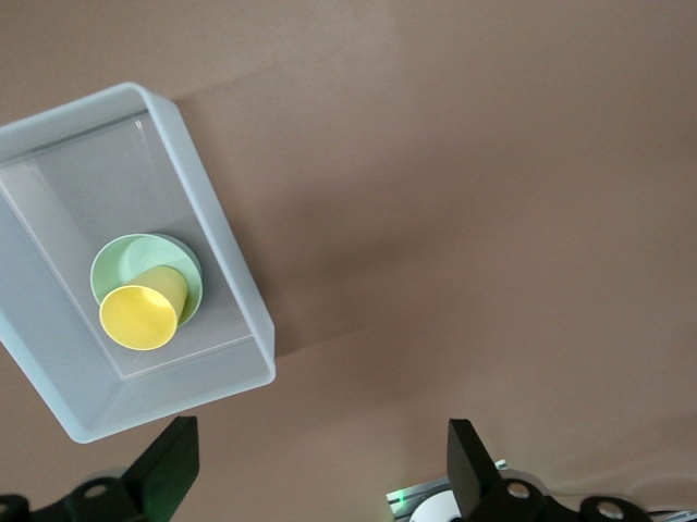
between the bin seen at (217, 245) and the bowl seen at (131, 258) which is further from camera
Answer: The bowl
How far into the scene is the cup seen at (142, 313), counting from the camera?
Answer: 457 millimetres
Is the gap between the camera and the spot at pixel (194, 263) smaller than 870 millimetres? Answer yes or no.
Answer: Yes
